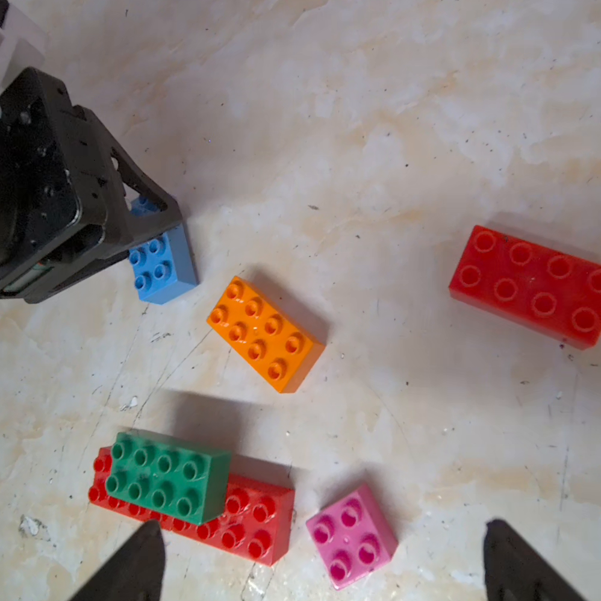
**Question:** Is the Euclidean distance from the gripper fingertips to the pink square at column 354, row 538 greater than 0.05 m? Yes or no?
**Answer:** Yes.

**Question:** In the frame, is the orange brick at column 265, row 337 to the right or to the left of the green lego brick at column 169, row 478?
**Answer:** right

**Question:** Which vertical direction in the image is the pink square at column 354, row 538 from the orange brick at column 265, row 337? Answer up or down.
**Answer:** down

**Question:** Answer up or down. In the frame, which way is the orange brick at column 265, row 337 from the green lego brick at column 169, row 478?
**Answer:** up

**Question:** Picture the gripper moving 0.04 m forward the way it points: would its fingertips end up past the green lego brick at column 169, row 478? Yes or no?
**Answer:** No.

